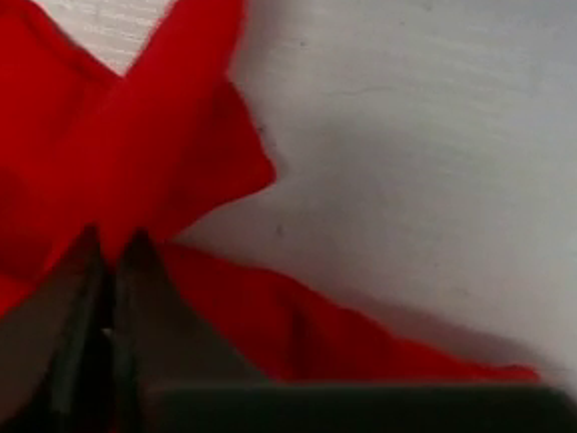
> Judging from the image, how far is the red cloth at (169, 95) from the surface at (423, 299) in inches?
2.9
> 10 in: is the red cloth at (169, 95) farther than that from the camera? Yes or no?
No.
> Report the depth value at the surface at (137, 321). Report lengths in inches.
3.7
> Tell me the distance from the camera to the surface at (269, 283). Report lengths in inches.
6.8
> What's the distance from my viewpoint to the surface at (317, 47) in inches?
6.2
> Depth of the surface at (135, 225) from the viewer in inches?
5.5
